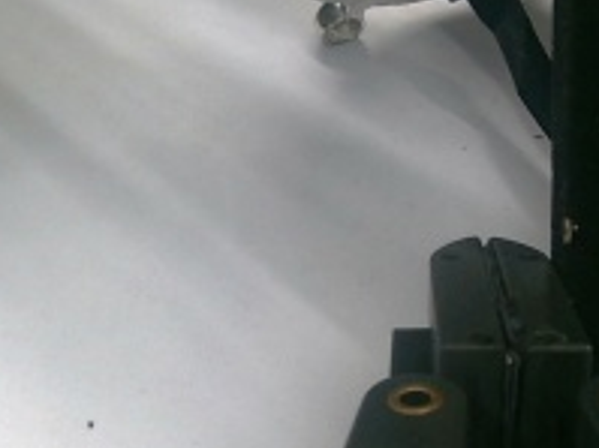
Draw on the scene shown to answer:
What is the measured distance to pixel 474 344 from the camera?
7.3cm

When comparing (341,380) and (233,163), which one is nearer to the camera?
(341,380)

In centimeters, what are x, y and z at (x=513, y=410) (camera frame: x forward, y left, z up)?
(7.2, -2.5, -2.2)

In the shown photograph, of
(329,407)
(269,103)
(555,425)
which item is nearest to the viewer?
(555,425)

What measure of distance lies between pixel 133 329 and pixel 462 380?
7.8 cm

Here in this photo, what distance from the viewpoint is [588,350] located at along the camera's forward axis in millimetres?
69

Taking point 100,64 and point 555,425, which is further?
point 100,64

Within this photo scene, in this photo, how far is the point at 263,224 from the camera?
14.4 centimetres

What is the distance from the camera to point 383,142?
15.3 centimetres

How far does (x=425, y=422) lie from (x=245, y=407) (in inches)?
2.39

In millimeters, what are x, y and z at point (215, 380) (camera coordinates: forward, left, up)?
(123, 15, -29)

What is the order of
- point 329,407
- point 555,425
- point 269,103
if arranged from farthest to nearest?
point 269,103
point 329,407
point 555,425

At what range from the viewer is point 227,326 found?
13.0 centimetres

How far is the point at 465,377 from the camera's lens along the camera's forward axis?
0.073m

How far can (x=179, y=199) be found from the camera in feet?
0.499

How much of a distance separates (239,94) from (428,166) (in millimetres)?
53

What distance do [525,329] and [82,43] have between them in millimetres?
157

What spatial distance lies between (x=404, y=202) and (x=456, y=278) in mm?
55

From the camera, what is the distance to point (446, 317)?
0.257ft

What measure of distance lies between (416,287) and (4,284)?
8.4 cm

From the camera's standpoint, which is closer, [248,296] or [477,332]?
[477,332]

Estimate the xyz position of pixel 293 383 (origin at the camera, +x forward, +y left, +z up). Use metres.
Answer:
(0.120, 0.001, -0.029)

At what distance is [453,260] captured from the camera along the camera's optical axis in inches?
3.67
